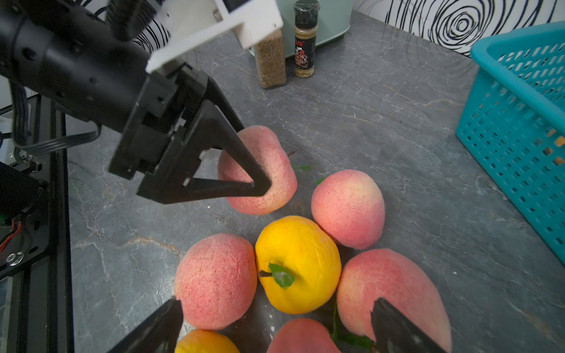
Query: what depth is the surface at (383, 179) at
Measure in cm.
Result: 26.3 cm.
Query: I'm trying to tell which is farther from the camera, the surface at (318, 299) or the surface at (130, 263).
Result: The surface at (130, 263).
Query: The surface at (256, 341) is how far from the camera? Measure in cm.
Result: 18.9 cm.
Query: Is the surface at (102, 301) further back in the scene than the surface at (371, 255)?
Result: Yes.
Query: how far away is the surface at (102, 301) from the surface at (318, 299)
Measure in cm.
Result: 24.0 cm.
